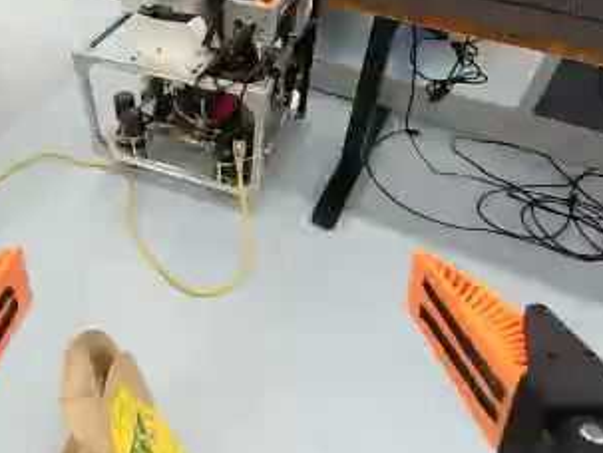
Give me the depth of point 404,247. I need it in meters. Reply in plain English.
Looking through the camera, point 404,247 is about 1.303 m away.
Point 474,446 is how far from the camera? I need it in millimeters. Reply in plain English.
The z-distance from the camera to point 474,446 is 1022 mm.
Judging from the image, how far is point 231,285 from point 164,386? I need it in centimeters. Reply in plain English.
Point 231,285 and point 164,386 are 27.4 cm apart.
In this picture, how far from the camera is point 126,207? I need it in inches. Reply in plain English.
Point 126,207 is at a depth of 49.6 in.
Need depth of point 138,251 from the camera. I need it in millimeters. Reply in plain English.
The z-distance from the camera to point 138,251 is 1180 mm.
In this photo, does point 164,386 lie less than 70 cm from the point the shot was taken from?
no
